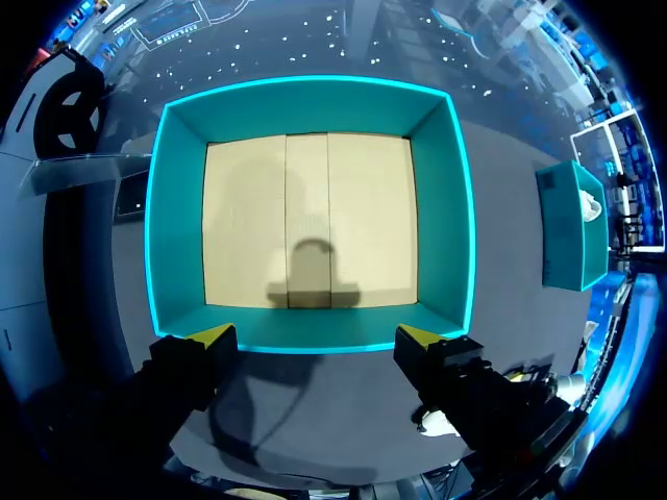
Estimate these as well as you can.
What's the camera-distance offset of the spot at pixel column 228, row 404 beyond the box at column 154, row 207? By about 13.6cm.
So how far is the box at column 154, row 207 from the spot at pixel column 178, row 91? roughly 35.7cm
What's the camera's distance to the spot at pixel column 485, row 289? The spot at pixel column 485, row 289 sits about 35.0cm away.
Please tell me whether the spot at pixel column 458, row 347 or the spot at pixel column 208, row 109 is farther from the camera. I'd go with the spot at pixel column 208, row 109.
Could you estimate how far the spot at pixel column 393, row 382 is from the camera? About 34.6cm.
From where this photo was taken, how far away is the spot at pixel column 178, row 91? I'd say 31.8cm.
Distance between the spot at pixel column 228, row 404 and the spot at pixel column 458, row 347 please My estimate is 46.3cm.
